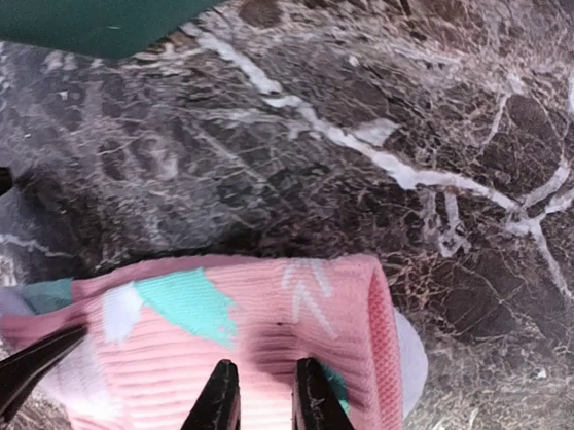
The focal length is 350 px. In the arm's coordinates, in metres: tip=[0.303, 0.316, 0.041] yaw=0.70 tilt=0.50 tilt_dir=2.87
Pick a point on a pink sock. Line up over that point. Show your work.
Pink sock: at (163, 318)
Going straight down, the gripper lands at: (290, 352)
Gap right in the image ≈ -0.042 m
Gap up in the image ≈ 0.014 m
Image right, in the arm's axes = (cos(yaw), sin(yaw)) = (cos(0.70), sin(0.70)) = (0.765, 0.644)
Image up, in the arm's axes = (-sin(yaw), cos(yaw)) = (-0.644, 0.765)
Move = gap right * image right + gap up * image up = -0.042 * (0.765, 0.644) + 0.014 * (-0.644, 0.765) = (-0.041, -0.016) m
New position = tip + move = (0.303, 0.316) + (-0.041, -0.016) = (0.262, 0.300) m
Length of the move = sqrt((-0.041)^2 + (-0.016)^2) = 0.044 m
Lined up before moving (within 0.02 m)? 0.044 >= 0.02, so no
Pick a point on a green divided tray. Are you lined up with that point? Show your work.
Green divided tray: at (94, 11)
Going straight down, the gripper lands at: (290, 352)
Gap right in the image ≈ -0.045 m
Gap up in the image ≈ 0.111 m
Image right, in the arm's axes = (cos(yaw), sin(yaw)) = (cos(0.70), sin(0.70)) = (0.765, 0.644)
Image up, in the arm's axes = (-sin(yaw), cos(yaw)) = (-0.644, 0.765)
Move = gap right * image right + gap up * image up = -0.045 * (0.765, 0.644) + 0.111 * (-0.644, 0.765) = (-0.106, 0.056) m
New position = tip + move = (0.303, 0.316) + (-0.106, 0.056) = (0.197, 0.372) m
Length of the move = sqrt((-0.106)^2 + 0.056^2) = 0.120 m
Lined up (within 0.02 m)? 0.120 >= 0.02, so no
